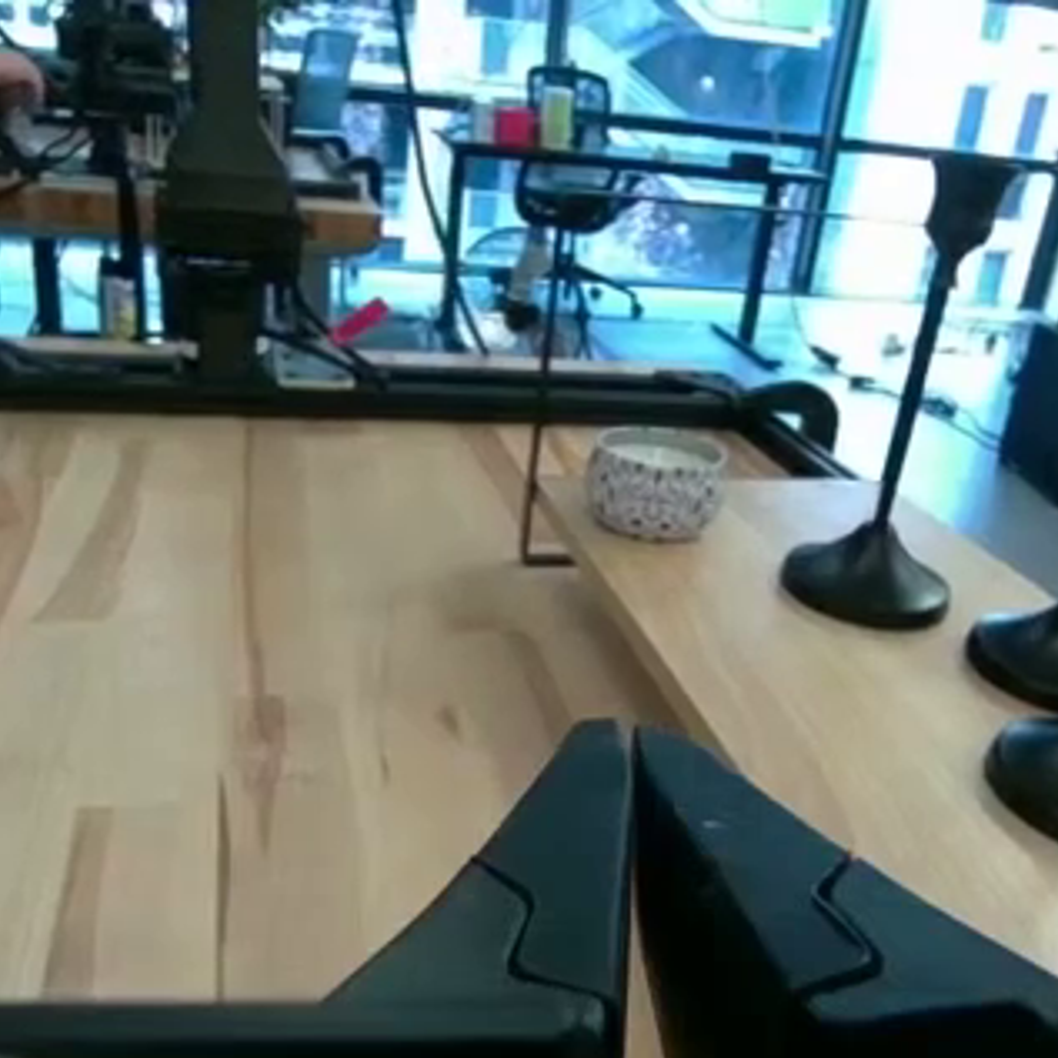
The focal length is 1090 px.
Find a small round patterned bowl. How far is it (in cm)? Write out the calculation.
Pixel: (655, 465)
Endpoints: (589, 483), (722, 483)
Size in pixels = 722 - 589 = 133 px
True size ≈ 5.8 cm
Depth = focal length * true size / size in pixels = 1090 * 5.8 / 133 = 47.5 cm
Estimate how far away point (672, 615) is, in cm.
41.0
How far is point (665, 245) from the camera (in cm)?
404.8
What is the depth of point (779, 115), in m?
3.986
